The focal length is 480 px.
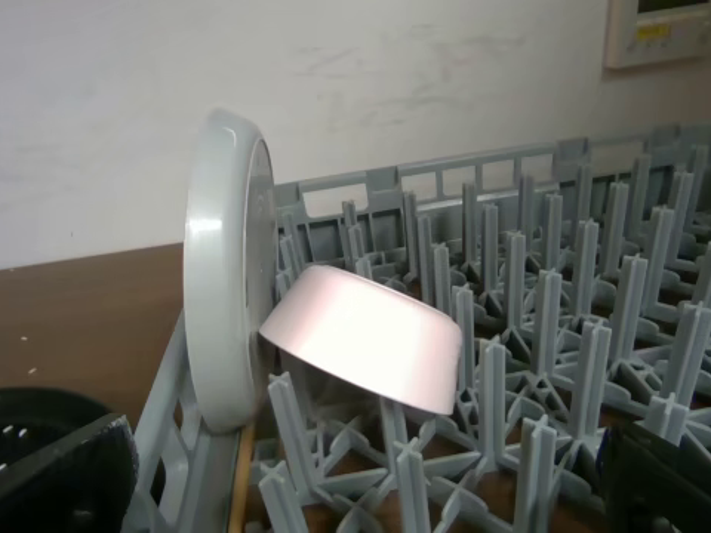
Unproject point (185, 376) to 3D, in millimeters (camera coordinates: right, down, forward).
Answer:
(-90, 59, 257)

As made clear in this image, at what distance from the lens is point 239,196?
0.23m

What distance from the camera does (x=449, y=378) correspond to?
0.826ft

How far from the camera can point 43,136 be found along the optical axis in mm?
566

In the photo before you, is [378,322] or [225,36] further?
[225,36]

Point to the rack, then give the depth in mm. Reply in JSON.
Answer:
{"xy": [698, 356], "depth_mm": 259}

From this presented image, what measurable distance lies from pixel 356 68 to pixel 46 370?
1.450ft

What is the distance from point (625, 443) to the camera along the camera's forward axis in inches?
3.30

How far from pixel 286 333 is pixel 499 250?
27.4 cm

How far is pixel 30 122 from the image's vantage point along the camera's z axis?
558 millimetres

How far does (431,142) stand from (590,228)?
30.5 cm

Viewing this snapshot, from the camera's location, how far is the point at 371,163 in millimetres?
606

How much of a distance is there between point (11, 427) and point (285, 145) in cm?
39.3

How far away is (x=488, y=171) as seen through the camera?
501 millimetres

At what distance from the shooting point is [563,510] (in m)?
0.25

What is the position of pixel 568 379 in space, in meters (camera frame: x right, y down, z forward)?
(0.139, 0.074, 0.311)

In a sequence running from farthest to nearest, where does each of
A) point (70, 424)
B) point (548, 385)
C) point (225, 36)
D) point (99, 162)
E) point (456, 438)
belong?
point (99, 162), point (225, 36), point (70, 424), point (548, 385), point (456, 438)

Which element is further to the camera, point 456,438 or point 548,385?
point 548,385
